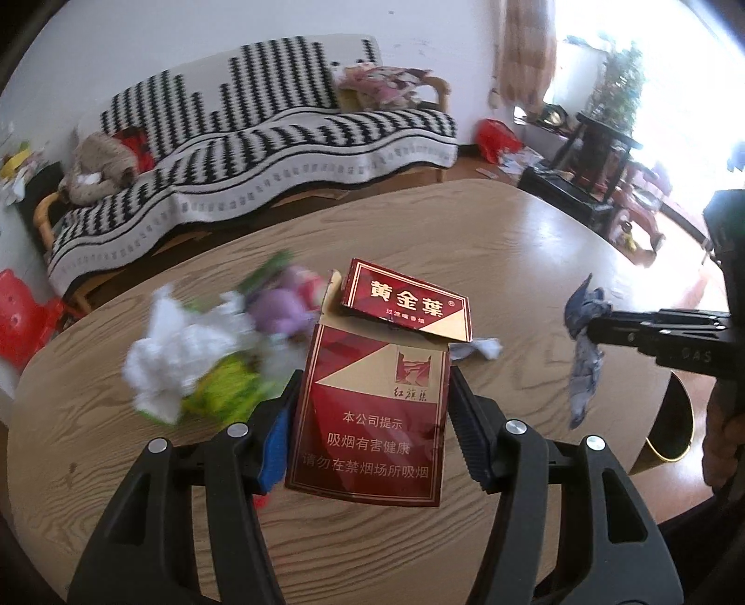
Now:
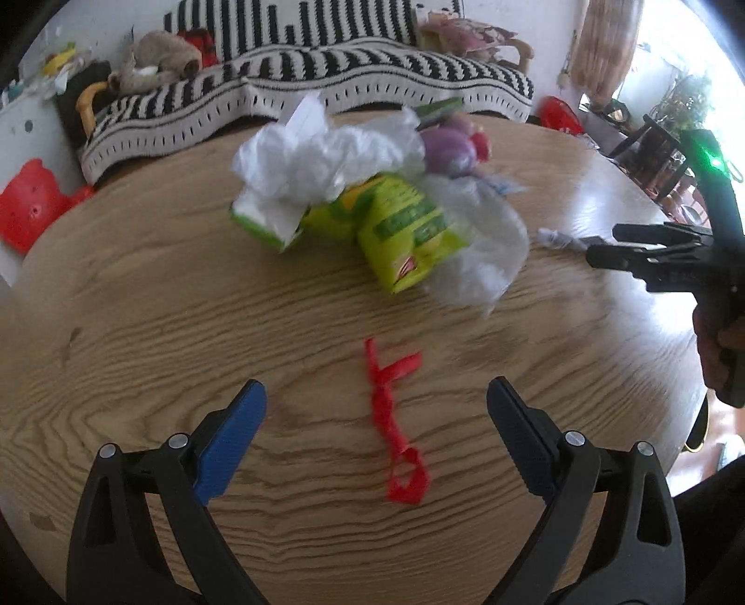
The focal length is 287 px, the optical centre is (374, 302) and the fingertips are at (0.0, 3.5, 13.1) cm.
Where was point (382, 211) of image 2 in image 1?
[214, 404]
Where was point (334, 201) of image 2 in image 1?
[189, 394]
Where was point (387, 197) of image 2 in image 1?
[217, 391]
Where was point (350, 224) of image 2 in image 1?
[202, 410]
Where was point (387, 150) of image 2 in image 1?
[218, 342]
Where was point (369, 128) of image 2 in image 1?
[205, 323]
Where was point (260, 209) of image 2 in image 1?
[152, 402]
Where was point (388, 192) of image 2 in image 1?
[219, 386]
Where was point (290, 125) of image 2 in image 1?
[156, 328]
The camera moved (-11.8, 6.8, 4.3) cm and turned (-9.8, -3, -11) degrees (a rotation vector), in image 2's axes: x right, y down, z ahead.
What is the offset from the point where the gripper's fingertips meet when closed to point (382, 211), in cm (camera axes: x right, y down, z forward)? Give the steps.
In image 1: (214, 404)
Lens distortion: too large to triangulate
Estimated depth ≈ 14.7 cm
Right of the camera = (x - centre x) · depth / focal length = (382 - 374) · 14.7 / 287 = 0.4 cm
Down from the camera = (y - centre y) · depth / focal length = (211 - 302) · 14.7 / 287 = -4.7 cm
From the fingertips = (right, down, depth) - fingertips = (0.4, -4.7, 14.7) - (0.0, 3.5, 13.1) = (0.4, -8.2, 1.6) cm
Would the fingertips close on that exact spot? no
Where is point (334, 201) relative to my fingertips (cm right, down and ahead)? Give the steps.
In image 1: (189, 394)
Lens distortion: too large to triangulate
Estimated depth ≈ 15.4 cm
Right of the camera ≈ -2.3 cm
Down from the camera ≈ -5.7 cm
From the fingertips = (right, down, depth) - fingertips = (-2.3, -5.7, 15.4) - (0.0, 3.5, 13.1) = (-2.3, -9.2, 2.3) cm
Would the fingertips close on that exact spot? no
